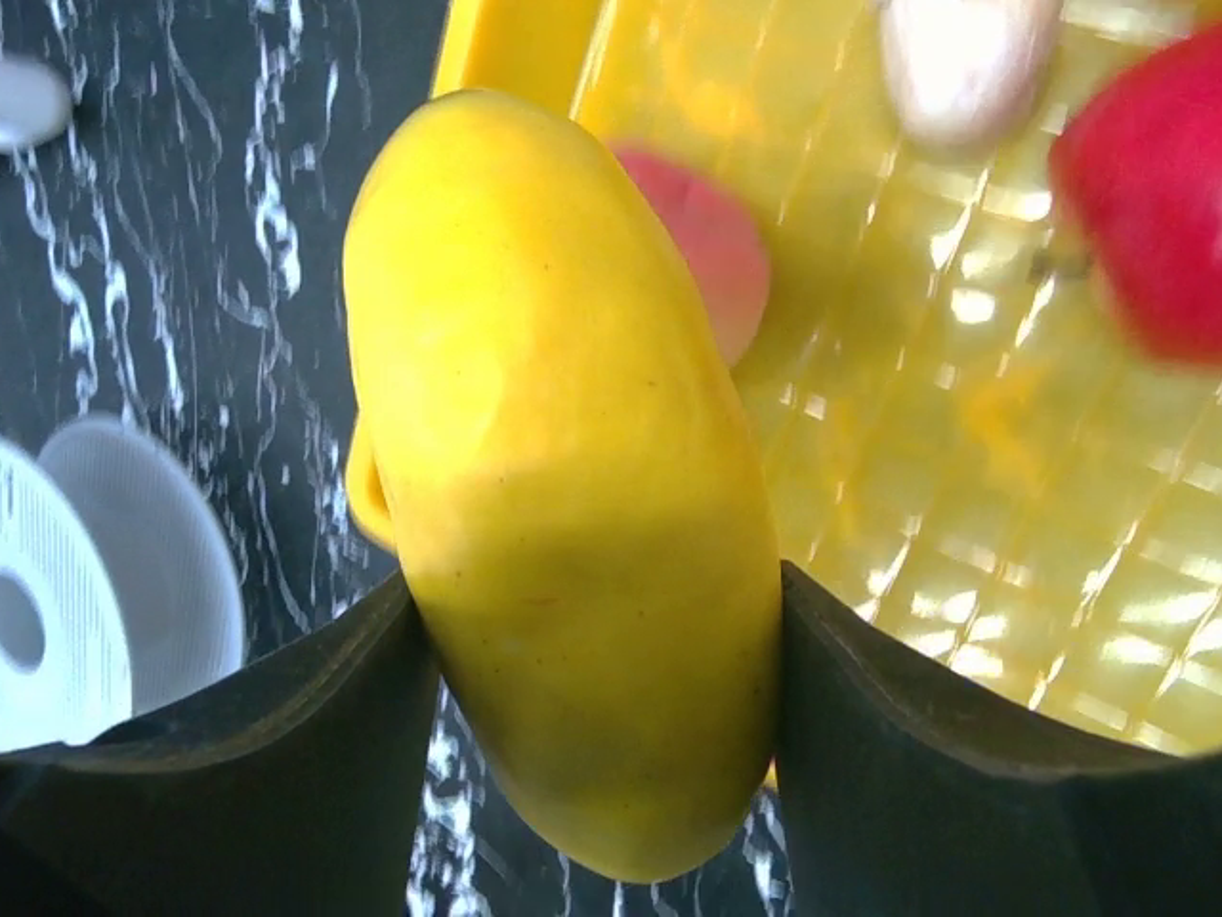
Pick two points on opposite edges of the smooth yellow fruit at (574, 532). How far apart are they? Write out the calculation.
Physical span ~ 11.8 cm
Opposite edges: (416, 114), (700, 864)
Span in pixels = sqrt((700 - 416)**2 + (864 - 114)**2) = 802 px
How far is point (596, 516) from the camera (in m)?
0.10
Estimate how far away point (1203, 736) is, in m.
0.25
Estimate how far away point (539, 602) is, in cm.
10.5
